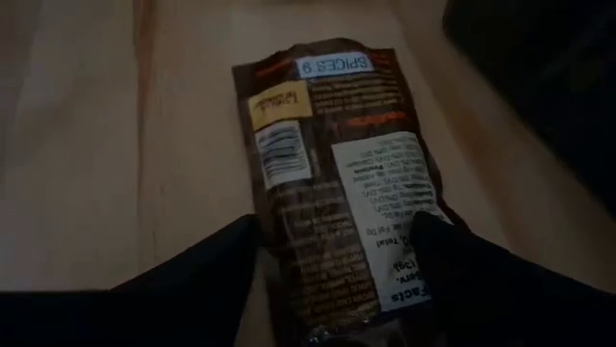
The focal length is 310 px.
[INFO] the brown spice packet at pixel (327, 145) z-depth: 9.7 cm.
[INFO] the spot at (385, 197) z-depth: 9.4 cm.
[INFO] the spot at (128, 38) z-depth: 12.8 cm.
